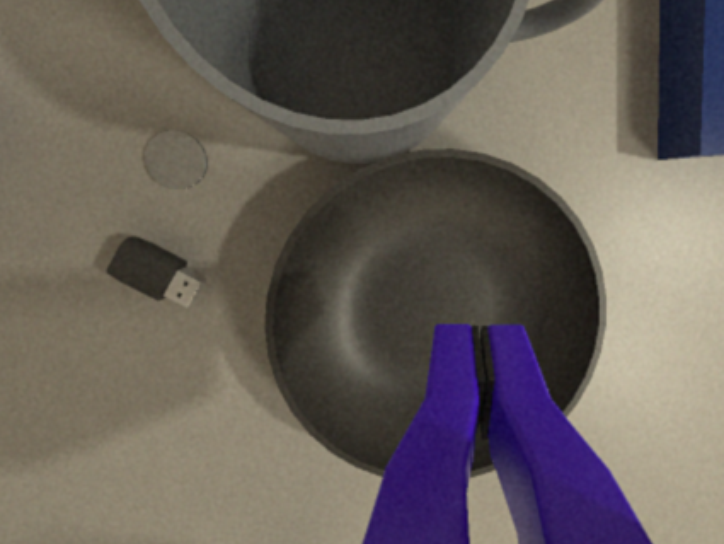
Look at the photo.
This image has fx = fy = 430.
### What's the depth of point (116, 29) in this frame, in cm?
18.2 cm

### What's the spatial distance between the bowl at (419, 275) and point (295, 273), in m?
0.054 m

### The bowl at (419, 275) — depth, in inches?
7.5 in

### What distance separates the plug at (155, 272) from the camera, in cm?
18.6 cm

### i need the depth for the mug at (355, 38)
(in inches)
6.9 in

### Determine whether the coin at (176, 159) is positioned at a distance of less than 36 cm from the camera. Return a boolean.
true

